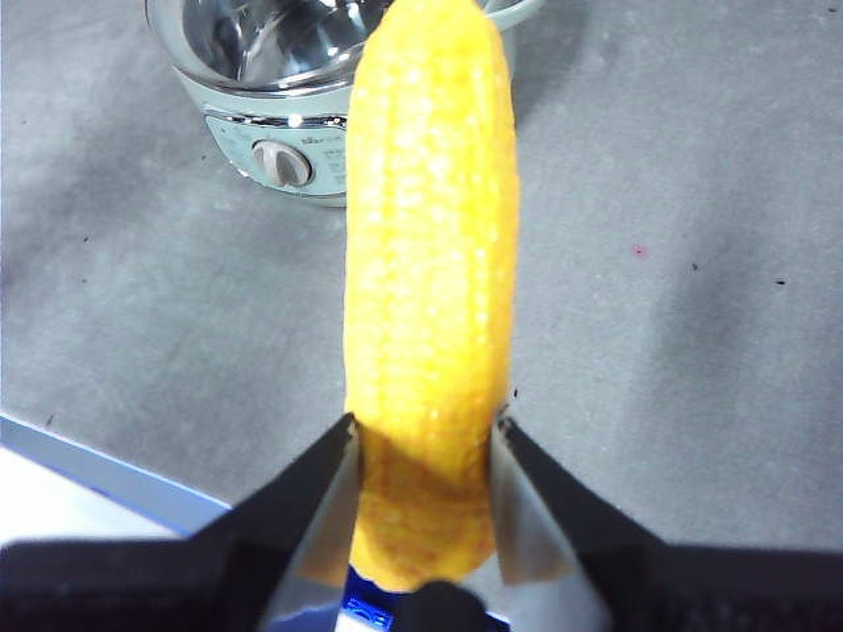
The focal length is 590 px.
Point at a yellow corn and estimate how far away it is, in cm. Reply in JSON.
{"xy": [428, 263], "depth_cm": 11.6}
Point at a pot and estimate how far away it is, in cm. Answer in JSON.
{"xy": [304, 146], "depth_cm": 37.4}
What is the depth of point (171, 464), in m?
0.413
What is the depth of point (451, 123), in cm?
11.1
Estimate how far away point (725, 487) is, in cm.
34.6
